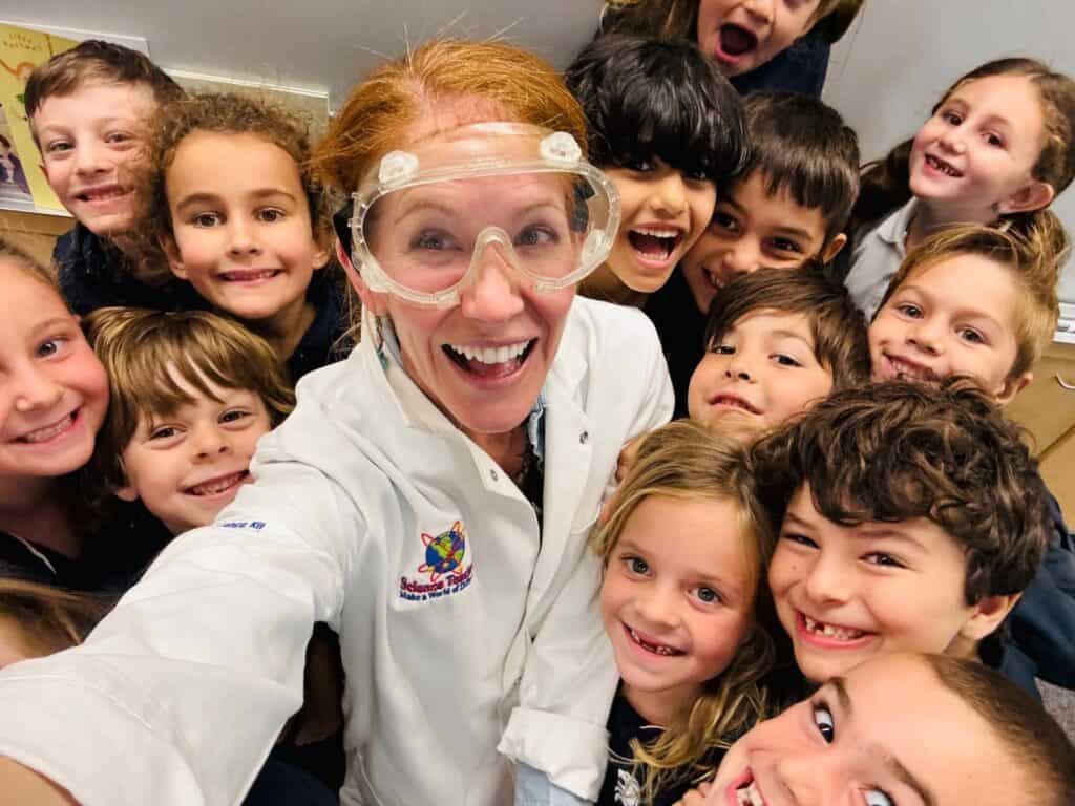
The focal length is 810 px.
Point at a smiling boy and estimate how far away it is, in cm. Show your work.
Location: (900, 525)
Opposite edges: (799, 669), (990, 400)
Size in pixels = sqrt((990 - 799)^2 + (669 - 400)^2) = 330 px
Physical size ≈ 21.7 cm
Depth = focal length * physical size / size in pixels = 810 * 21.7 / 330 = 53.3 cm
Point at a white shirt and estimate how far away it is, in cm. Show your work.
Location: (879, 259)
Opposite edges: (858, 306), (911, 196)
Size in pixels = sqrt((911 - 858)^2 + (306 - 196)^2) = 122 px
Physical size ≈ 13.7 cm
Depth = focal length * physical size / size in pixels = 810 * 13.7 / 122 = 91.0 cm
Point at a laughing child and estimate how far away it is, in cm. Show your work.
Location: (762, 217)
Opposite edges: (666, 357), (836, 112)
Size in pixels = sqrt((836 - 666)^2 + (357 - 112)^2) = 298 px
Physical size ≈ 28.6 cm
Depth = focal length * physical size / size in pixels = 810 * 28.6 / 298 = 77.7 cm
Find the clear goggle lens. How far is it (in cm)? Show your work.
Location: (483, 221)
Opposite edges: (352, 234), (618, 207)
Size in pixels = sqrt((618 - 352)^2 + (234 - 207)^2) = 267 px
Physical size ≈ 16.1 cm
Depth = focal length * physical size / size in pixels = 810 * 16.1 / 267 = 48.8 cm
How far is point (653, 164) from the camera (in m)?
0.704
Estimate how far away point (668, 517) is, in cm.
56.9
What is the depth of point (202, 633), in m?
0.423
